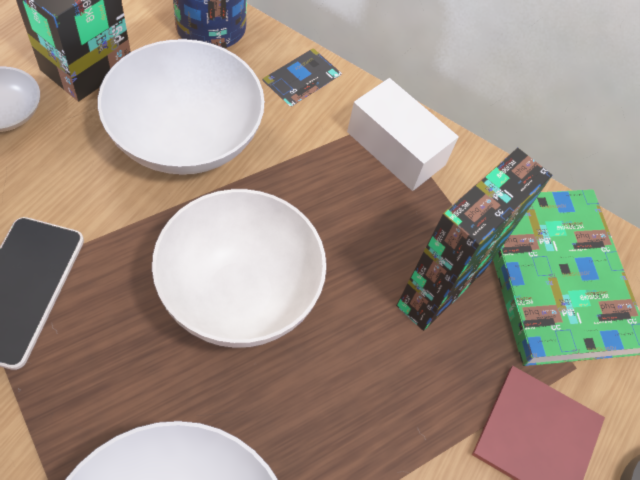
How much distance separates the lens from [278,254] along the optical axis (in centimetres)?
69.9

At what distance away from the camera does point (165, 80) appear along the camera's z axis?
31.04 inches

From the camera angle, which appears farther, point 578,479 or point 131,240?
point 131,240

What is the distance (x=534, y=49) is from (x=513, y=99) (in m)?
0.10

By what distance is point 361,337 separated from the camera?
2.231 feet

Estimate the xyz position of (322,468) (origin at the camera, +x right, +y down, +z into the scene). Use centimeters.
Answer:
(0.2, 20.4, 61.4)

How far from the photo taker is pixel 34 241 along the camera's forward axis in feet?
2.24

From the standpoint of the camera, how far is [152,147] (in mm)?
760

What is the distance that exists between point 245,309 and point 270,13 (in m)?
0.71

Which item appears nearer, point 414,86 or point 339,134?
point 339,134

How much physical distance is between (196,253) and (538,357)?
351 mm

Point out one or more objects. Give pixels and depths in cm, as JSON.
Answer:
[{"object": "box", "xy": [471, 236], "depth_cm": 53.6}, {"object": "tile", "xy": [537, 432], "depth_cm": 64.3}]

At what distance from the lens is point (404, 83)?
1148 millimetres

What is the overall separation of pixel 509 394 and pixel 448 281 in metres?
0.14

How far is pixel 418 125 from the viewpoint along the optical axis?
75.2 cm

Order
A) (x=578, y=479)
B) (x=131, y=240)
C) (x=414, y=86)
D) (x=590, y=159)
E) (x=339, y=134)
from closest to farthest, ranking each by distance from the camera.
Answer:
1. (x=578, y=479)
2. (x=131, y=240)
3. (x=339, y=134)
4. (x=590, y=159)
5. (x=414, y=86)

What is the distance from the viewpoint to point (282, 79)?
83.5 cm

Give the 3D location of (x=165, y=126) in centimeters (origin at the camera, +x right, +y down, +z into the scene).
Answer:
(-17.4, -12.8, 77.7)
